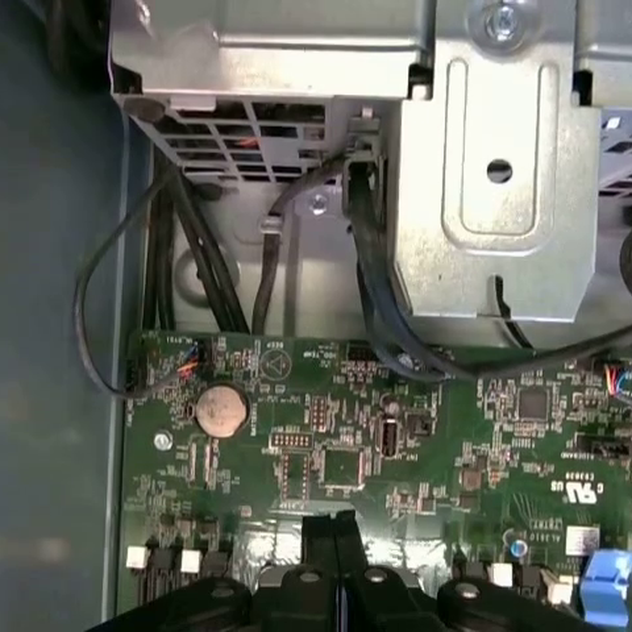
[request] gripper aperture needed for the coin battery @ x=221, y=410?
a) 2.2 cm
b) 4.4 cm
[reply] a)
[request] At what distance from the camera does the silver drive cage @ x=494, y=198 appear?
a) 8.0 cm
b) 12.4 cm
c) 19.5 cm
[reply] b)
